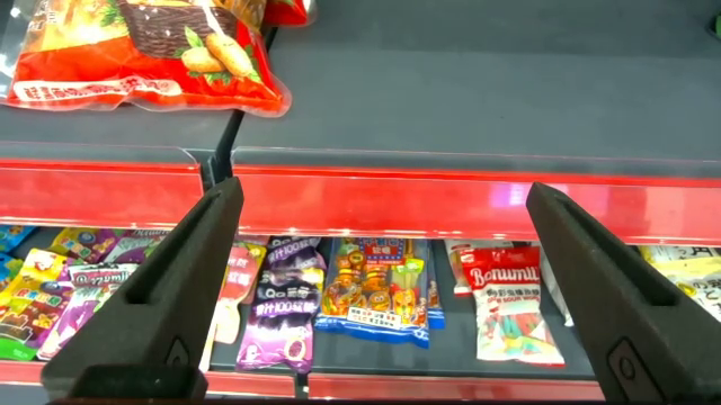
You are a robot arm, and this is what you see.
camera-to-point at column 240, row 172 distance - 0.199 metres
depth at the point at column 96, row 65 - 0.216 metres
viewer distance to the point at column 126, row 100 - 0.225 metres
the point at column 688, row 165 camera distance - 0.197 metres
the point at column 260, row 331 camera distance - 0.519 metres
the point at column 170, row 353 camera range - 0.075 metres
